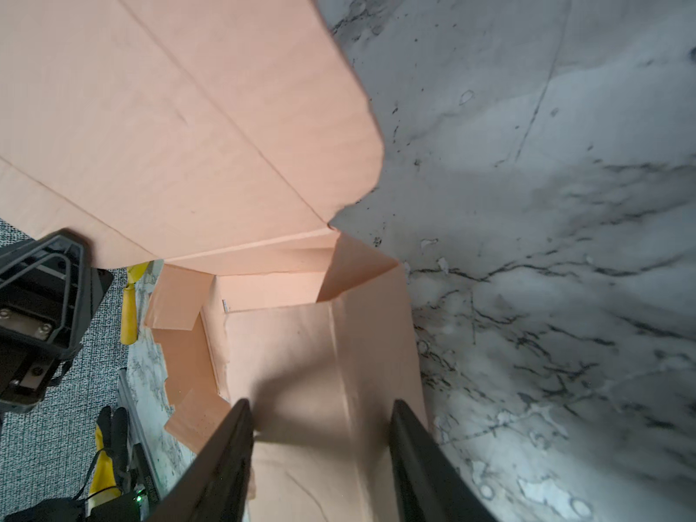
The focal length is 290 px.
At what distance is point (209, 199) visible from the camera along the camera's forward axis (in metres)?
0.09

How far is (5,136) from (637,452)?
217 mm

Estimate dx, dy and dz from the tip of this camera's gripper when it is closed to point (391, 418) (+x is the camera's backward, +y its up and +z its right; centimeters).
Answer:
(-0.4, 0.0, 2.2)

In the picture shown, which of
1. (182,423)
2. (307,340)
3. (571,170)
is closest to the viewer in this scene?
(307,340)

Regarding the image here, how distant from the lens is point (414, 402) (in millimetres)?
121

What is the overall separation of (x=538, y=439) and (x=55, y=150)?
0.19 metres

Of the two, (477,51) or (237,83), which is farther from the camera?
(477,51)

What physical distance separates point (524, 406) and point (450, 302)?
42 mm

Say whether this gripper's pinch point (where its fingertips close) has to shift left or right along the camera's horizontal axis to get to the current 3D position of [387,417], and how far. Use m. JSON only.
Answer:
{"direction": "right", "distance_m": 0.020}

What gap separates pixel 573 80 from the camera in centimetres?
10.7

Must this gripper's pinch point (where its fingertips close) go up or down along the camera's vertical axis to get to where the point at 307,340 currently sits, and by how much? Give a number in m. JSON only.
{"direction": "up", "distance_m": 0.026}

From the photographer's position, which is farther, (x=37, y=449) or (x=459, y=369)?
(x=37, y=449)

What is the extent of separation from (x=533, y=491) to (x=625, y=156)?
108 millimetres

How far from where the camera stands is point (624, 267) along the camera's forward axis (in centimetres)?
9.8

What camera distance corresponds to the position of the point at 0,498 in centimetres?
52.6

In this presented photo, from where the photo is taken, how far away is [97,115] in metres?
0.07

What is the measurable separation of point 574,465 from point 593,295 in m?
0.05

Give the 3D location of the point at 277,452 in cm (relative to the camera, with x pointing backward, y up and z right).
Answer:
(-9.7, -5.9, -2.4)

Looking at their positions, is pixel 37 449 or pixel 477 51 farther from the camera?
pixel 37 449

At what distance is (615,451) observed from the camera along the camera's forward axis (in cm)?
9.8

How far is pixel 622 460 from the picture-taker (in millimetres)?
97

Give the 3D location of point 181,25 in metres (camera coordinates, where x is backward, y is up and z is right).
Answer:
(-0.049, 0.039, -0.030)

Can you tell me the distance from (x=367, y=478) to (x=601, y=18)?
0.15 metres

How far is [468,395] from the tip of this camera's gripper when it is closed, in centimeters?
6.5

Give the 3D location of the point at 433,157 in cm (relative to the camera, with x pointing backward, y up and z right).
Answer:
(-14.2, 4.6, 3.9)

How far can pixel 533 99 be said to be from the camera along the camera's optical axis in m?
0.12

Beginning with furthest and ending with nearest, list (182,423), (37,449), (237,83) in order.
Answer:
(37,449), (182,423), (237,83)
